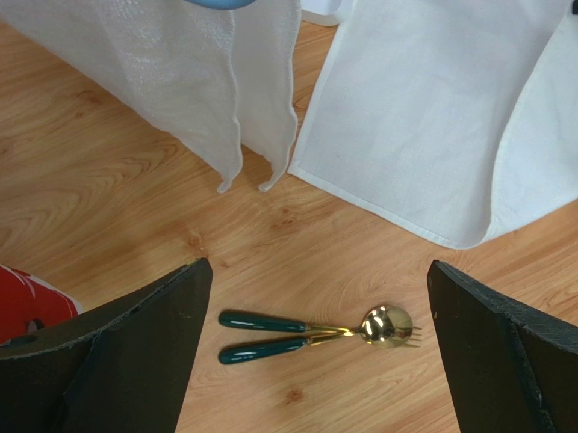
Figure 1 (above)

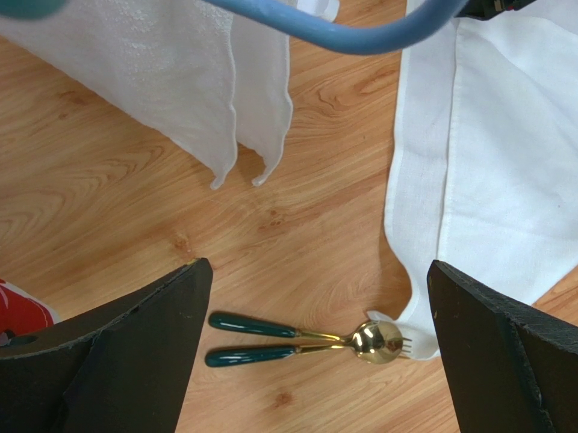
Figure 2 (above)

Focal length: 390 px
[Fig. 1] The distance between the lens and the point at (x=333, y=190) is 39.5 cm.
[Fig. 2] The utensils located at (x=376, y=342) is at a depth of 37.7 cm.
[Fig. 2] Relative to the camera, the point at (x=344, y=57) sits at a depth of 41.4 cm.
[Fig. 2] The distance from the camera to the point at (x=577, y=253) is 40.1 cm.
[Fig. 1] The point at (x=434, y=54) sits 41.3 cm from the camera.
